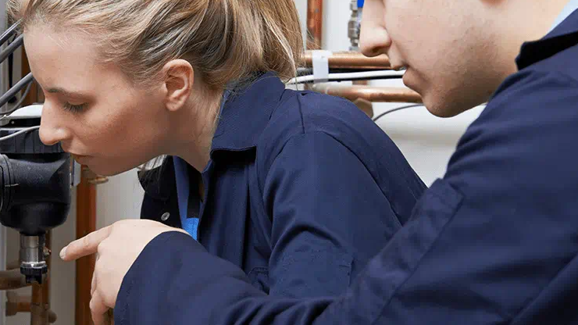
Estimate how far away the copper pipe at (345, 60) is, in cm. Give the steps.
Endpoints: (300, 57), (390, 62)
Real size ~ 19.4 cm
Size in the image = sqrt((390 - 300)**2 + (62 - 57)**2) = 90 px
Focal length ~ 830 px
Distance = focal length * real size / size in the image = 830 * 19.4 / 90 = 178.9 cm
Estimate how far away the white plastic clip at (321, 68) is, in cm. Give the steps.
Endpoints: (322, 49), (320, 82)
Real size ~ 6.8 cm
Size in the image = sqrt((322 - 320)**2 + (82 - 49)**2) = 33 px
Distance = focal length * real size / size in the image = 830 * 6.8 / 33 = 171.0 cm
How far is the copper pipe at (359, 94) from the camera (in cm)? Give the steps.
Endpoints: (311, 89), (420, 97)
Real size ~ 26.7 cm
Size in the image = sqrt((420 - 311)**2 + (97 - 89)**2) = 109 px
Distance = focal length * real size / size in the image = 830 * 26.7 / 109 = 203.3 cm
